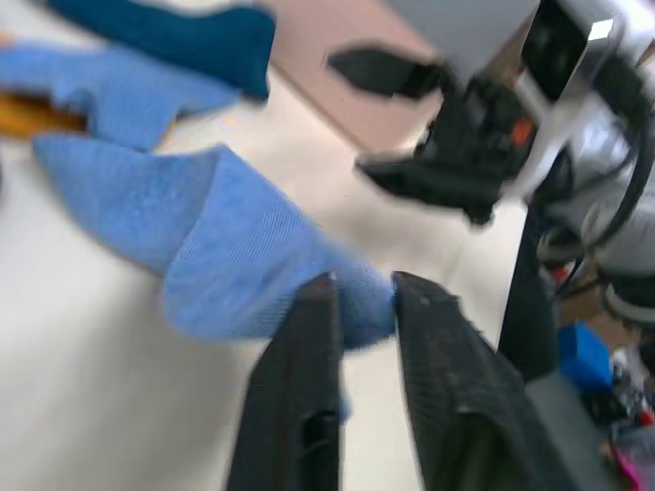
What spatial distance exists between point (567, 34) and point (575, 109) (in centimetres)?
3.9

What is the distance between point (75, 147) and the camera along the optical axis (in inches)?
7.36

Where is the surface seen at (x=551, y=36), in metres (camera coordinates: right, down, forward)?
(0.096, -0.090, 0.172)

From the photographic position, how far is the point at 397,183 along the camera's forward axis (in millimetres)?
177

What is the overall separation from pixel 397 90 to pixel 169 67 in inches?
7.16

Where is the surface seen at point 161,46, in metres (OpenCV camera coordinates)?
(-0.126, -0.150, 0.302)

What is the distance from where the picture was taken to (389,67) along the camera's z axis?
22.0cm

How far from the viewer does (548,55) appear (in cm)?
17.7

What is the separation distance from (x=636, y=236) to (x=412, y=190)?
17.8 cm

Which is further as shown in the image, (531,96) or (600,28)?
(531,96)

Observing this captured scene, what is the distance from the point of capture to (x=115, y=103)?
0.774 feet

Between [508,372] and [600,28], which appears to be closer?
[508,372]

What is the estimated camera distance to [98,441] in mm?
141

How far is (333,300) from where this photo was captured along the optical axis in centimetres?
7.9

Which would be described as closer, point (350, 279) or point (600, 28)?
point (350, 279)

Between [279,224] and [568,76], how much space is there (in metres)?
0.140

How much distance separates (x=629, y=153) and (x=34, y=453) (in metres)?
0.308

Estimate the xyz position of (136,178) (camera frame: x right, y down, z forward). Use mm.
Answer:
(-86, -30, 181)

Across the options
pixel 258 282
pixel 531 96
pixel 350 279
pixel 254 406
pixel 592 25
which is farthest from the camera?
pixel 531 96

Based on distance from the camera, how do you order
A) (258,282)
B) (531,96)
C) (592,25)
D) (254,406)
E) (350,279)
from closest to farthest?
(254,406) → (350,279) → (258,282) → (592,25) → (531,96)

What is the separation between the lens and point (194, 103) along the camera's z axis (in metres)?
0.293

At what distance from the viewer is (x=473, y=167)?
0.609 feet
